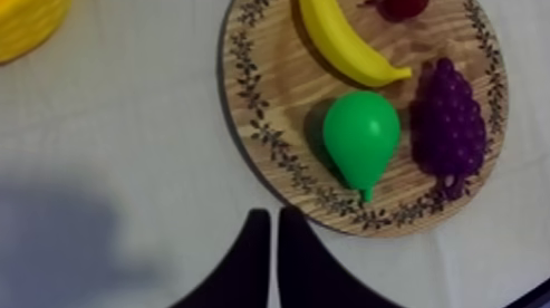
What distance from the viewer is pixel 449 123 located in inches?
16.26

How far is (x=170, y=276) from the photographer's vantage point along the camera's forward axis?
1.211ft

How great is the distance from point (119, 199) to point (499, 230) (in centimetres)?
40.7

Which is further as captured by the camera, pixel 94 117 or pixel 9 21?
pixel 94 117

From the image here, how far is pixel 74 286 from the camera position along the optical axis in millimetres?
347

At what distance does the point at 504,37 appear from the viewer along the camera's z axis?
486mm

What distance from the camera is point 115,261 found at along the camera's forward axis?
0.36 meters

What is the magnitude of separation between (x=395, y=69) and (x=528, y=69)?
0.22m

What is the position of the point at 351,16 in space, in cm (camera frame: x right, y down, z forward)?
(8.1, -14.4, 43.1)

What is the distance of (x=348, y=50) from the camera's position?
39.9 centimetres

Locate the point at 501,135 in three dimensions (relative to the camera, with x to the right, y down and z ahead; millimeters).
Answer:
(260, -20, 448)

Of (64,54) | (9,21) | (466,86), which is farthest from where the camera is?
(466,86)

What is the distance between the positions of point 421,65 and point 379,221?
0.18 m

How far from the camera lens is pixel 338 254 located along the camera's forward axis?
0.40 m

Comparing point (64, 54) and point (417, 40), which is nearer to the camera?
point (64, 54)

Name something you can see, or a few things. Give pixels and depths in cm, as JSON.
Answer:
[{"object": "pear", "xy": [362, 132], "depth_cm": 37.2}, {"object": "board", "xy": [242, 65], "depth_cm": 40.0}]

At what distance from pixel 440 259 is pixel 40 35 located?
450 millimetres

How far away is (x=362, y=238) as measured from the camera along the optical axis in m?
0.41
